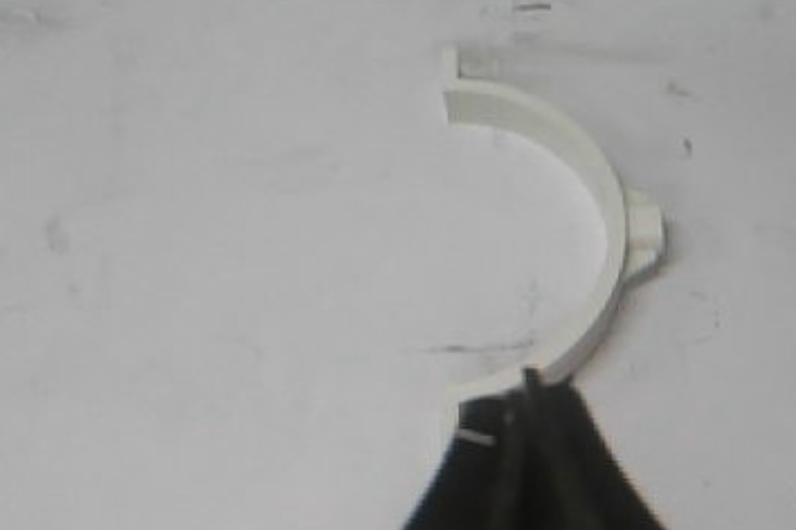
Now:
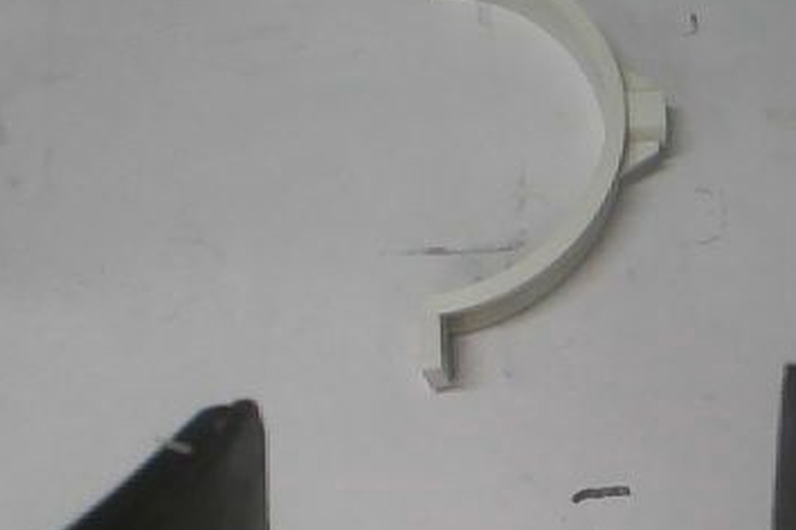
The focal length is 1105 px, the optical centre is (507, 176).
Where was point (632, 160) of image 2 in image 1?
[633, 267]
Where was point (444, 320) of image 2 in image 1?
[463, 407]
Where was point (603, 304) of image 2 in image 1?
[608, 397]
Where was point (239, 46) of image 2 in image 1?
[279, 167]
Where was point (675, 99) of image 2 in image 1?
[671, 214]
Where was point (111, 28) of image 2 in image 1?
[165, 152]
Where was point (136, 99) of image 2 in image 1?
[185, 215]
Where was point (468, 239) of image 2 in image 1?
[484, 338]
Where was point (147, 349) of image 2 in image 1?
[189, 438]
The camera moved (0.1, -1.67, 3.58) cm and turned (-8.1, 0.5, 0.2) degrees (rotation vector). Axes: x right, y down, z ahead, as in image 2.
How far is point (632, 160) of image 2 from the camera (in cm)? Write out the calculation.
Match in image 1: (633, 267)
Lens distortion: small
Without the rotation = (633, 267) rotated by (8.1, -0.5, -0.2) degrees = (623, 110)
Parallax in y = 110 - 160 = -50 px
Pixels from centre = 110 - 176 = -66 px
Depth = (focal length * move down - pixels from centre * move ahead) / parallax = (1105 * (-1.67) - (-66) * 3.58) / (-50) = (-1845.35 - (-236.28)) / (-50) = -1609.07 / (-50) = 32.2 cm
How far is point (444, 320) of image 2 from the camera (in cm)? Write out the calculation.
Match in image 1: (463, 407)
Lens distortion: small
Without the rotation = (463, 407) rotated by (8.1, -0.5, -0.2) degrees = (455, 248)
Parallax in y = 248 - 320 = -72 px
Pixels from centre = 248 - 176 = 72 px
Depth = (focal length * move down - pixels from centre * move ahead) / parallax = (1105 * (-1.67) - 72 * 3.58) / (-72) = (-1845.35 - 257.76) / (-72) = -2103.11 / (-72) = 29.2 cm
